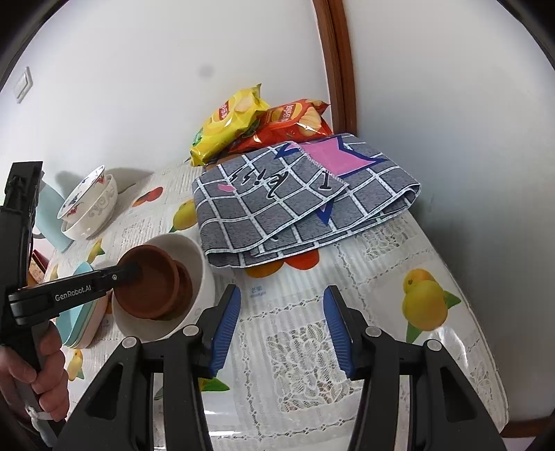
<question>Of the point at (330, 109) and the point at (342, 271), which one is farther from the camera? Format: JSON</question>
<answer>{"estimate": "point at (330, 109)"}</answer>
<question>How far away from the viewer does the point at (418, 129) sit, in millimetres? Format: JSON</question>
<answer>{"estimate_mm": 283}</answer>
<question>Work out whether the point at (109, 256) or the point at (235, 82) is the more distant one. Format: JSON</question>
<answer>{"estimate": "point at (235, 82)"}</answer>
